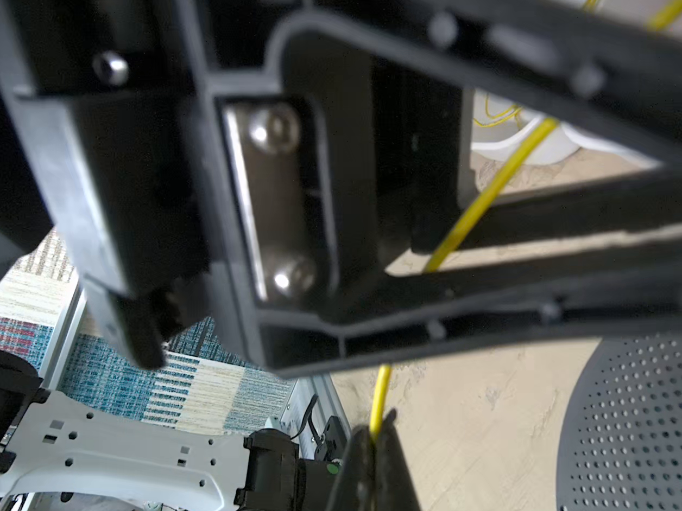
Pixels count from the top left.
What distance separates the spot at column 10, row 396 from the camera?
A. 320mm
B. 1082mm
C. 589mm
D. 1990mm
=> A
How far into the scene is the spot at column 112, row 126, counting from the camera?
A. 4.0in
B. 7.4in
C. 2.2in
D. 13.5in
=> C
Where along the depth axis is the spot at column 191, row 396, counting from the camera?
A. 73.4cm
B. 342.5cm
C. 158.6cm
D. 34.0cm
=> A
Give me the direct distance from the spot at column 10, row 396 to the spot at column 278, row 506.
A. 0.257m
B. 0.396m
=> A
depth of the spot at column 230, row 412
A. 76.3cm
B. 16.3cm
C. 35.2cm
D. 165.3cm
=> A
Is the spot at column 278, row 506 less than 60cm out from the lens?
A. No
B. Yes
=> B
